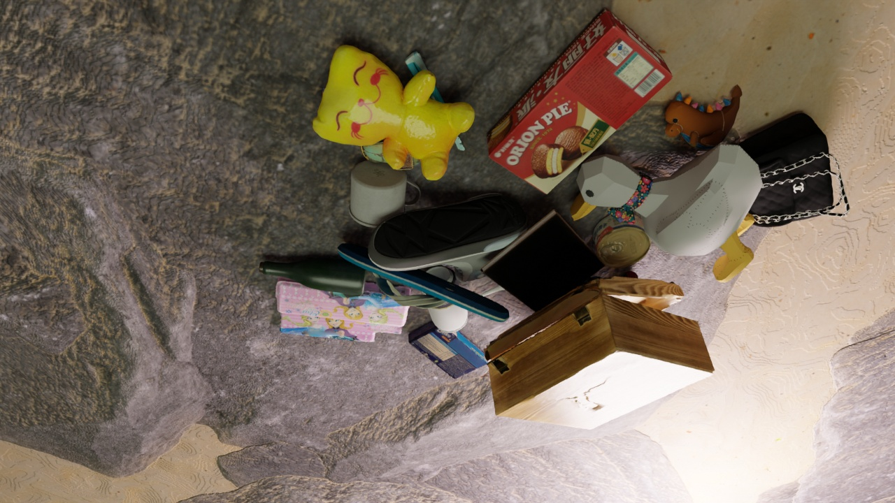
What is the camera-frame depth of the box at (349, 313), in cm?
115.1
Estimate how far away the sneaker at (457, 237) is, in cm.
98.0
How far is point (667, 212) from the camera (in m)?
0.846
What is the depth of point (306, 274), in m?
1.036
